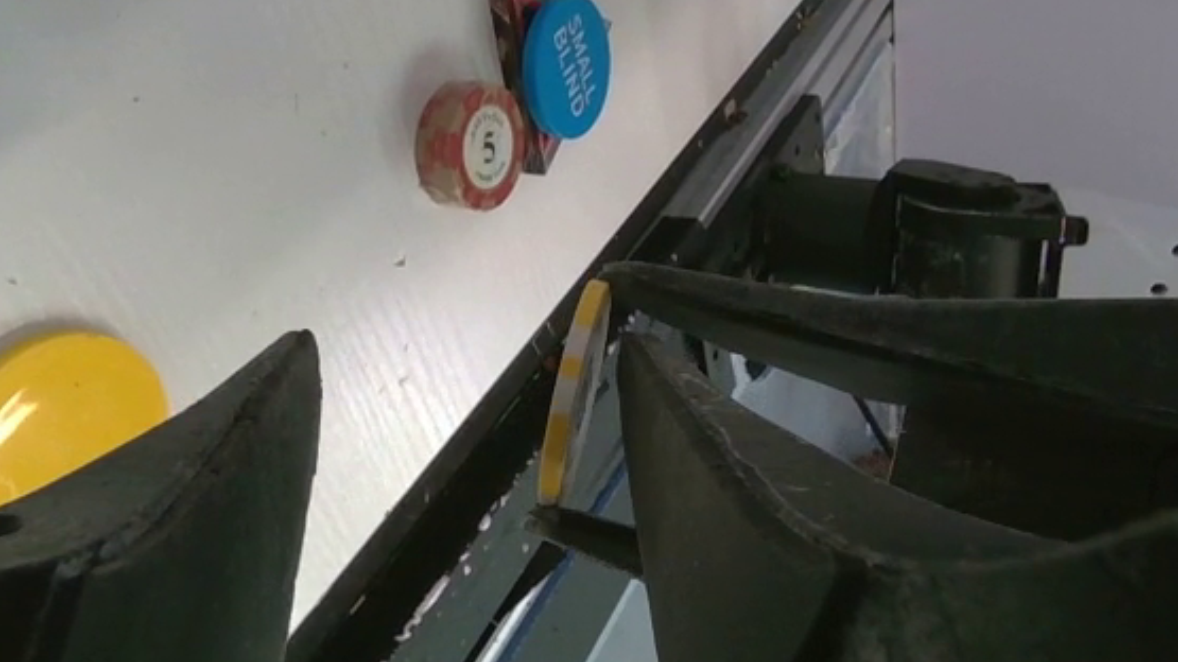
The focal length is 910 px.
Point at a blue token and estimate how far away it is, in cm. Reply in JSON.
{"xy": [569, 39], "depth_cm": 31.2}
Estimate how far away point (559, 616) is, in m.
0.383
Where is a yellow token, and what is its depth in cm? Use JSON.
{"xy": [64, 395], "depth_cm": 19.0}
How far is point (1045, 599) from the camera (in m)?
0.041
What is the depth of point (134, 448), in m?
0.095
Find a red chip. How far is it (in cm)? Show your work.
Pixel: (470, 128)
Opposite edges: (470, 81), (470, 206)
Size in the image = 206 - 81 = 125 px
Physical size ≈ 3.8 cm
Depth = focal length · physical size / size in the image = 910 · 3.8 / 125 = 27.7 cm
